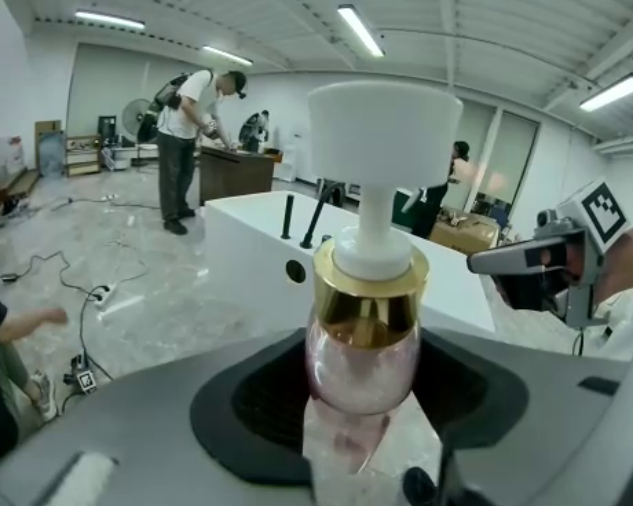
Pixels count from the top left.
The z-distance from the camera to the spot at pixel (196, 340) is 101.0 centimeters.
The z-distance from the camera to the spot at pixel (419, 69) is 258.2 centimeters.
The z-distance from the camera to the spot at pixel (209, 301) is 126.0 centimeters.
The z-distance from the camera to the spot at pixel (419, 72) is 260.4 centimeters.
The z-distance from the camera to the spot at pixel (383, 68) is 292.1 centimeters.
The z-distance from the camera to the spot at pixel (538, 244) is 14.0 centimeters.
